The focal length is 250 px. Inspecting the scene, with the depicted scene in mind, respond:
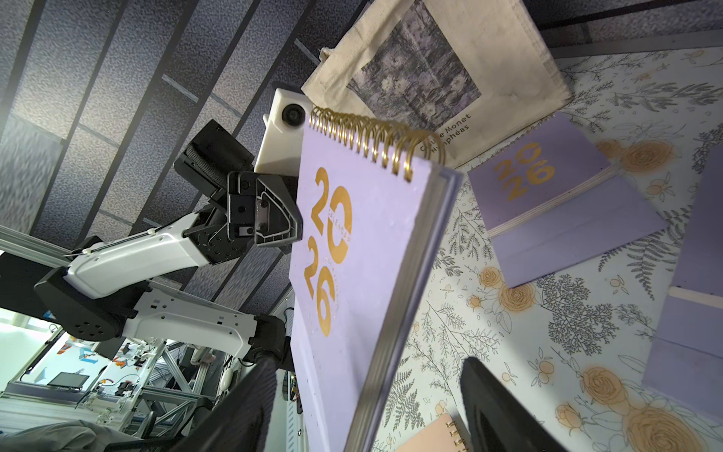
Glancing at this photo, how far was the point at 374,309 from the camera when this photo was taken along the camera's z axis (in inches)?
3.68

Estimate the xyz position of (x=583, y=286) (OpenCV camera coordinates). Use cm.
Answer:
(22.7, 5.7, 26.3)

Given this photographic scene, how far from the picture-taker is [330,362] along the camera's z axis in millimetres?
129

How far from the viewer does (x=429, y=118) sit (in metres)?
0.46

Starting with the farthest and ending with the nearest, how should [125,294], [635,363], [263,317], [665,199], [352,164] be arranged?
[263,317] → [125,294] → [665,199] → [635,363] → [352,164]

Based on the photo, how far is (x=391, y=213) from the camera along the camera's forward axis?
0.280 feet

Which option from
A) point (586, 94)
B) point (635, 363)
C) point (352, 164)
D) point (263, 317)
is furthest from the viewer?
point (263, 317)

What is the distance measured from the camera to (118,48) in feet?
1.62

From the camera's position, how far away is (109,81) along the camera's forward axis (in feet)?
1.68

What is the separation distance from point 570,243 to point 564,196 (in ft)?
0.20

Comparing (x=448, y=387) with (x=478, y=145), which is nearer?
(x=448, y=387)

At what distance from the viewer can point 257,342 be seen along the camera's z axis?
485 mm

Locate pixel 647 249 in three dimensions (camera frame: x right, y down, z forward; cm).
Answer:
(26.8, 1.9, 23.9)

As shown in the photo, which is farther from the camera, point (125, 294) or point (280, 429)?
point (280, 429)

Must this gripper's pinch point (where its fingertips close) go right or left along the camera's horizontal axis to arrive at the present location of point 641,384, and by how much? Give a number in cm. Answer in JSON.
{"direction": "right", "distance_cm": 22.4}

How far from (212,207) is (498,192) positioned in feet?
1.33

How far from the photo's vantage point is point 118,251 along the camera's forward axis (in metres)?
0.33

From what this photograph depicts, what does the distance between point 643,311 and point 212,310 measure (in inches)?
22.94

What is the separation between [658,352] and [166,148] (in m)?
0.85

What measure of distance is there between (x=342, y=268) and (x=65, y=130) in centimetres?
77.2

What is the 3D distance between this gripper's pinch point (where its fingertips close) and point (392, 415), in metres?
0.33

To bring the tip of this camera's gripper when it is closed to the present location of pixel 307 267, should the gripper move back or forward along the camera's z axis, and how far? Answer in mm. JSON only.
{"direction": "forward", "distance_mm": 84}

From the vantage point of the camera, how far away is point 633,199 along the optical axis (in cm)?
26.2

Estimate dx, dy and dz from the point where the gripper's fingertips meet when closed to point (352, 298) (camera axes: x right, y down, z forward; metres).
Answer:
(-0.006, -0.022, 0.015)

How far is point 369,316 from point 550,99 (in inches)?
18.41

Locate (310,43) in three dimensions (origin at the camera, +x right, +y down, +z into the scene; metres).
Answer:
(-0.124, -0.392, 0.574)

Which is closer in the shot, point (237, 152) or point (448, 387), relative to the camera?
point (237, 152)
